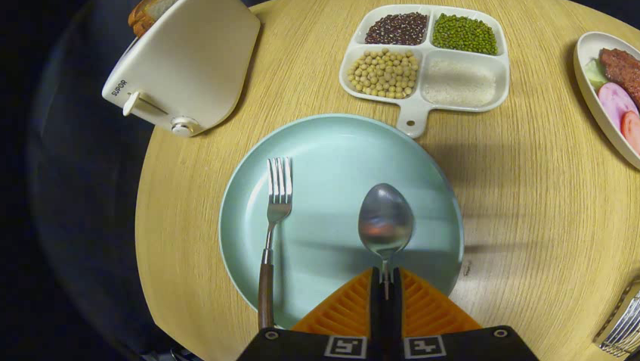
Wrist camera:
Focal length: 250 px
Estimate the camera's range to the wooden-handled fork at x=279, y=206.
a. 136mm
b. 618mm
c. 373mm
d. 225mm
d
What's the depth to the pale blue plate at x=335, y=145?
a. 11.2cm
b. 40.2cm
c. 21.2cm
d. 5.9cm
c
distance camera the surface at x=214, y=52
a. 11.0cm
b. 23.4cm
b
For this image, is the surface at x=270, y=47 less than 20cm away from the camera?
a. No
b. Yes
a
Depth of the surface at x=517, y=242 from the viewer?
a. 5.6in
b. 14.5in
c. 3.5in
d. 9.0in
a
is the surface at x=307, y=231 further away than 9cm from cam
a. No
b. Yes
b
